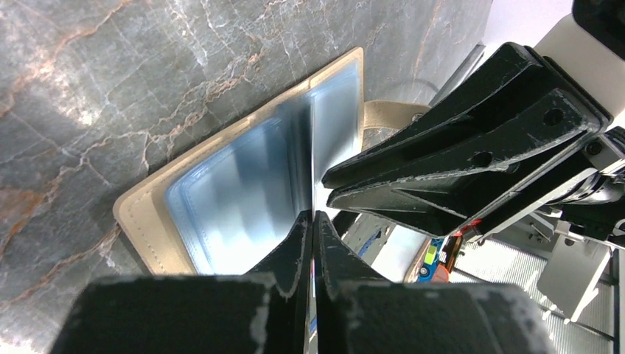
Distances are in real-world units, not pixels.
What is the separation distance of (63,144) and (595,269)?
3.719 ft

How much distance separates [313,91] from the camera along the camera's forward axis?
0.161 metres

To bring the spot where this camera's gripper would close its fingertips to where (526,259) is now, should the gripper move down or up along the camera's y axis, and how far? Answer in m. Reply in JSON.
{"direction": "down", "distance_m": 1.008}

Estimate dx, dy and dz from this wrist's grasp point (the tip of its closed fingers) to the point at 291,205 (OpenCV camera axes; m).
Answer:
(-0.012, -0.004, 0.026)

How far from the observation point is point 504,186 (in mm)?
163

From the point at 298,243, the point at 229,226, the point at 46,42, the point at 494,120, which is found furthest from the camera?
the point at 494,120

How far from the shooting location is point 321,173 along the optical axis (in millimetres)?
193

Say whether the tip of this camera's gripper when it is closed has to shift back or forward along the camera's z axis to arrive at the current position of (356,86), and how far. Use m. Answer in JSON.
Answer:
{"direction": "forward", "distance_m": 0.045}

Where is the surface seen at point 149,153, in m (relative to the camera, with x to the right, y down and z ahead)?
(-0.054, -0.008, 0.103)

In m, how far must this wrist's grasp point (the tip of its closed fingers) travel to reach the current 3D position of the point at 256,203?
0.028

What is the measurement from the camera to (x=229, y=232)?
14.0 centimetres

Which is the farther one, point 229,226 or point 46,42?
point 229,226

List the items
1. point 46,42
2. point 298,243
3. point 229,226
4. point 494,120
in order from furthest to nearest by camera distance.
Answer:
point 494,120 > point 229,226 > point 298,243 > point 46,42

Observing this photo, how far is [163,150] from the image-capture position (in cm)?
10.6

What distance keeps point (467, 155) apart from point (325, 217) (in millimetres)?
79

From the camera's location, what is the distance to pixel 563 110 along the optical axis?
13.4 cm

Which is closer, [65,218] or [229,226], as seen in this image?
[65,218]

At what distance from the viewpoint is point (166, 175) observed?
10.6cm

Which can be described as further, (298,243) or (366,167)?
(366,167)

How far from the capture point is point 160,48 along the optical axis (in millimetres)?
94

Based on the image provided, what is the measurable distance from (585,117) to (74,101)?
0.179 metres

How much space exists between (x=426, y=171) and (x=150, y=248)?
0.126 m

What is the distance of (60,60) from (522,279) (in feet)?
15.622

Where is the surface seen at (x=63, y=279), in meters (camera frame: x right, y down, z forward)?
(-0.074, 0.029, 0.093)

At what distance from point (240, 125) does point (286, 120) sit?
2.8 cm

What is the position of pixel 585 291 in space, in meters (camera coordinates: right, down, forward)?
(0.722, 0.305, 0.853)

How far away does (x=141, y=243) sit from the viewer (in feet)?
0.347
